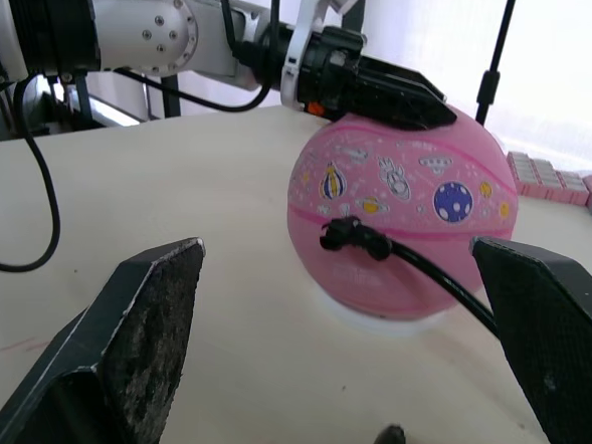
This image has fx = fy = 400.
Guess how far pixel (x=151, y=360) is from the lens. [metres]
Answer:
0.069 m
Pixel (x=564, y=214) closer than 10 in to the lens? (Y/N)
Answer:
N
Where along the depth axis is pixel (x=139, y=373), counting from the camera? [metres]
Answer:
0.065 m
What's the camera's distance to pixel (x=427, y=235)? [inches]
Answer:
9.5 in
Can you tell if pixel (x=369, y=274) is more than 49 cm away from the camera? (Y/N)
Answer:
N
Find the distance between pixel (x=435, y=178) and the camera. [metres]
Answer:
0.242 m
